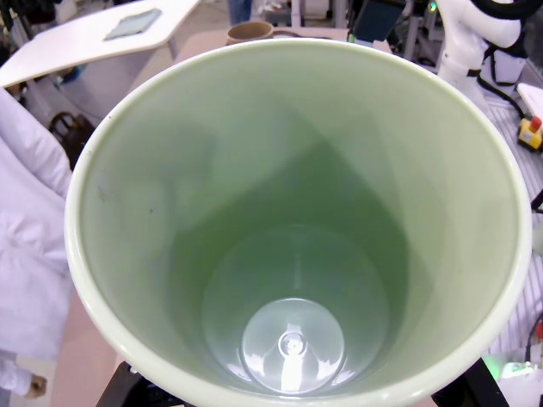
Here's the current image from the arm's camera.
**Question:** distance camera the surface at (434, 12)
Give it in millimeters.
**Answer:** approximately 2313mm

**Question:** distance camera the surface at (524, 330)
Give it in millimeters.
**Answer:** approximately 457mm

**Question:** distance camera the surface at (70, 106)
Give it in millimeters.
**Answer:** approximately 2212mm

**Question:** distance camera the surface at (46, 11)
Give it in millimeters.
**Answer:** approximately 1970mm

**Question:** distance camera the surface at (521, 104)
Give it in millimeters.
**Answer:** approximately 804mm

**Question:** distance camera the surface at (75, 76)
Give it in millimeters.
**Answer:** approximately 2657mm

